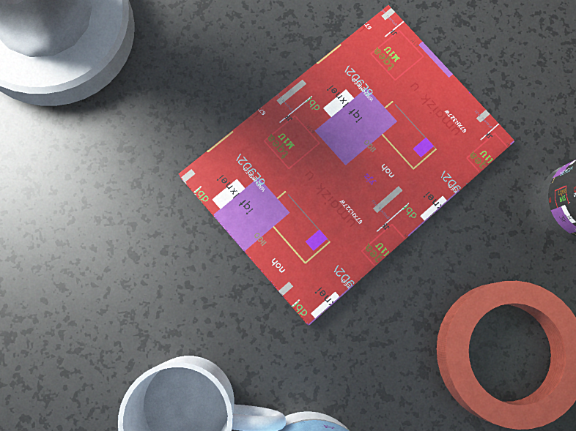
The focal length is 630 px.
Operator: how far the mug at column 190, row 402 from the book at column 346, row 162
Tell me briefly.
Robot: Looks like 22.3 centimeters.
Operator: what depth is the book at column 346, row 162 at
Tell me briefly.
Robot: It's about 51.4 centimeters away.
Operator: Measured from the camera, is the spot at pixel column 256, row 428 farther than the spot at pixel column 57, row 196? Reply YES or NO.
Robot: NO
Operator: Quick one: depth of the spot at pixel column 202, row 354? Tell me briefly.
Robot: 48.9 centimeters, roughly.
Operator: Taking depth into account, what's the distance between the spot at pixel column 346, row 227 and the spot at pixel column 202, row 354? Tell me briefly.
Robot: My estimate is 15.0 centimeters.
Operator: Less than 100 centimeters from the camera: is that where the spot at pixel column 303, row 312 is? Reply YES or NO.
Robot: YES
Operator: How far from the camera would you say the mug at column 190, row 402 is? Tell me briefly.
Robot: The mug at column 190, row 402 sits about 47.9 centimeters away.
